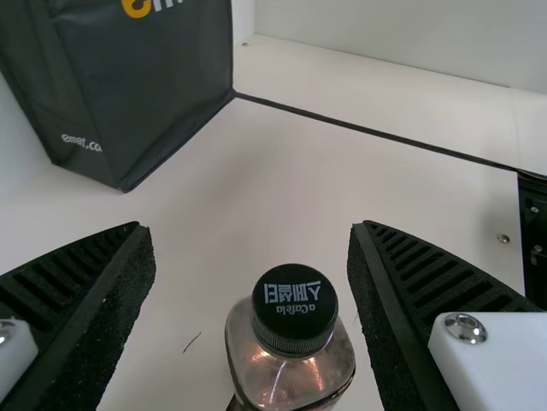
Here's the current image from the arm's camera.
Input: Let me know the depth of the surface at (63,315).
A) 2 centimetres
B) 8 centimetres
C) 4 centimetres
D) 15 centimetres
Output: B) 8 centimetres
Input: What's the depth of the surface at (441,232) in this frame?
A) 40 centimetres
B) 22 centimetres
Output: A) 40 centimetres
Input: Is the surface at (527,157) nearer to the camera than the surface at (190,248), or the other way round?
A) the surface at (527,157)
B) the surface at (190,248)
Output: B) the surface at (190,248)
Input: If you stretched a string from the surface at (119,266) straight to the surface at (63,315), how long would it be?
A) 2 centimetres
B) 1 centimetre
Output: A) 2 centimetres
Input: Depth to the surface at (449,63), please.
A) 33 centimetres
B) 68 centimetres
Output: B) 68 centimetres
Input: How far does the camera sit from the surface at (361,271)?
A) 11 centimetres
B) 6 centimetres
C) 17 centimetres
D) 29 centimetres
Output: A) 11 centimetres
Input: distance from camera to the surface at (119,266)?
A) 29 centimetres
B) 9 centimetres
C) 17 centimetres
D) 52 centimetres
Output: B) 9 centimetres
